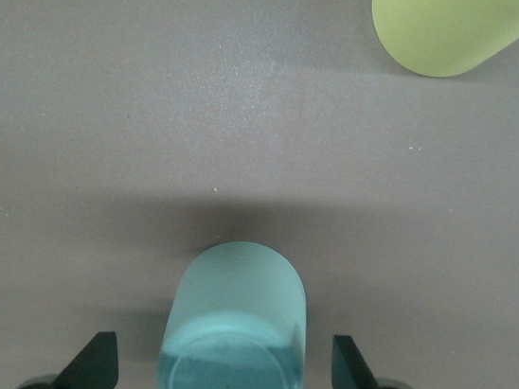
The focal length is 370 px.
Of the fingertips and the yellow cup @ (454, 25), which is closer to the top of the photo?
the yellow cup @ (454, 25)
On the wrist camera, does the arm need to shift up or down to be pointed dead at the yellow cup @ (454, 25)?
up
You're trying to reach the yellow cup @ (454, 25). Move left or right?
right
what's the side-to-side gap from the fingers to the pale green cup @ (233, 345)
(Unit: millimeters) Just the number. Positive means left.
-4
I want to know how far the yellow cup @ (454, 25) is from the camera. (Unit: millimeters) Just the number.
150
